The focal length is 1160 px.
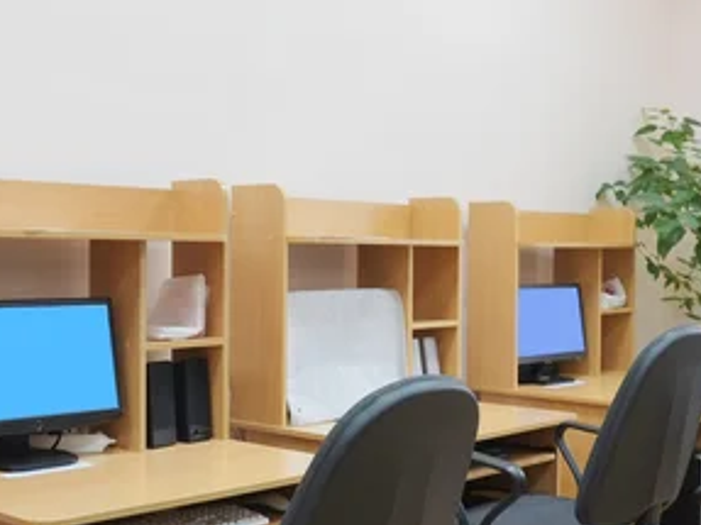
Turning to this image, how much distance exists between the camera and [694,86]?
537 cm

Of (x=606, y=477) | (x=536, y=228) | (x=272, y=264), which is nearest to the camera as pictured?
(x=606, y=477)

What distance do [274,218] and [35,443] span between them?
864mm

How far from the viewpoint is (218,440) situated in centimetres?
303

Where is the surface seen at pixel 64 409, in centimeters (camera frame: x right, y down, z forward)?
(-67, 34, 271)

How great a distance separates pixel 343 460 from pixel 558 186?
3.19m

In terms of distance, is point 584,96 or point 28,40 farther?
point 584,96

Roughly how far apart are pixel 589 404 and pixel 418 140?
3.53 ft

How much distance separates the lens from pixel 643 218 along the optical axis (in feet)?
15.1

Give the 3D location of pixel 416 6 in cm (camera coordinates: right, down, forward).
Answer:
(23, -89, 403)

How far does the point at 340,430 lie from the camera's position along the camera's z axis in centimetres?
169

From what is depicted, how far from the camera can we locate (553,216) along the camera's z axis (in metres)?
4.34

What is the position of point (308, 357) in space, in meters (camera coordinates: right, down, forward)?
(-0.12, 0.28, 3.40)

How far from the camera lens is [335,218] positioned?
3567 millimetres

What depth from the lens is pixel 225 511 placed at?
2.55m

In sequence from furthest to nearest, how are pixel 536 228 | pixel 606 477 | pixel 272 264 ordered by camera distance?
pixel 536 228 > pixel 272 264 > pixel 606 477

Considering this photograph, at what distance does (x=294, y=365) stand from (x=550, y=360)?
4.12 ft

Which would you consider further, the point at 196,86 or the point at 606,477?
the point at 196,86

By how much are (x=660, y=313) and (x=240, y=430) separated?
2.62 metres

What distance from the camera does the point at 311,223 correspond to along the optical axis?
3.50 m

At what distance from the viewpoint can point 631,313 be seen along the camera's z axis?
467cm

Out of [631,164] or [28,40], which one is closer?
[28,40]

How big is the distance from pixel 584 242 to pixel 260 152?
1511 millimetres
